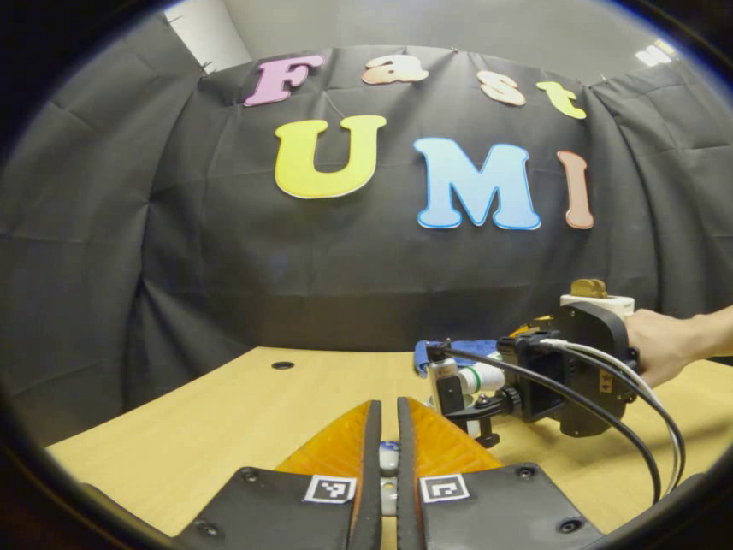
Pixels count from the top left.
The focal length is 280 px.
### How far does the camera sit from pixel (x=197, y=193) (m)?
0.760 m

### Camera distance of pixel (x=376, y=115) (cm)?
76.9 cm

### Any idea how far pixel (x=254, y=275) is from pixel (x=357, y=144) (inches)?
21.7 in

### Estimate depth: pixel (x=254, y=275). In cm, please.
76.9 cm

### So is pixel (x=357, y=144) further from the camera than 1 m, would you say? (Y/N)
N

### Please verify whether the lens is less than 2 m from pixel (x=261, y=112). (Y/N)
Y

